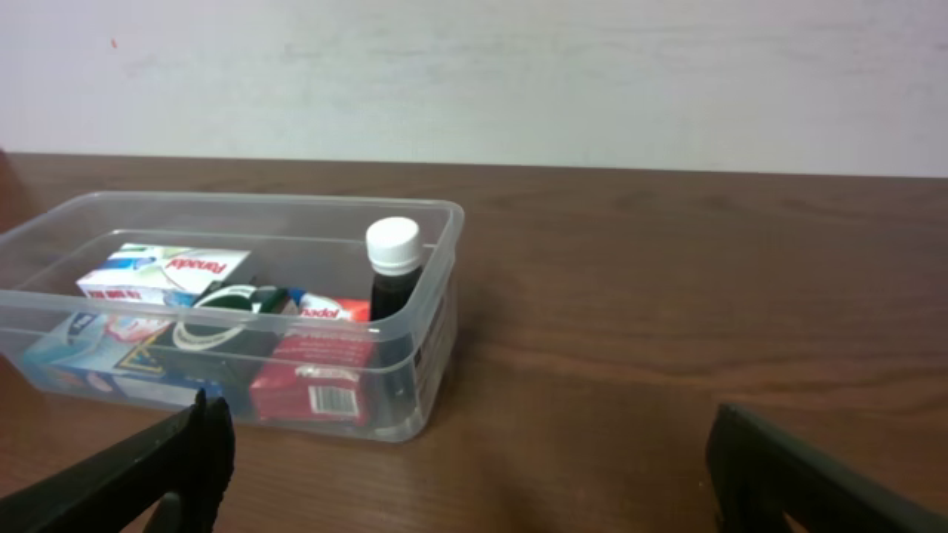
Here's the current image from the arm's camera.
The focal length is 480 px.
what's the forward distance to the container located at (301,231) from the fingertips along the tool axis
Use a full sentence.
Looking down the gripper's axis, the fingertips are behind the container located at (301,231) by 10.1in.
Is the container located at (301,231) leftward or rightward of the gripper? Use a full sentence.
The lateral correction needed for the container located at (301,231) is to the left.
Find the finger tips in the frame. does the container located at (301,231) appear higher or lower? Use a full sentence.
The container located at (301,231) is higher in the frame.
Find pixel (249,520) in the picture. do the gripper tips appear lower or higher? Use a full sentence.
In the picture, the gripper tips appear higher than pixel (249,520).
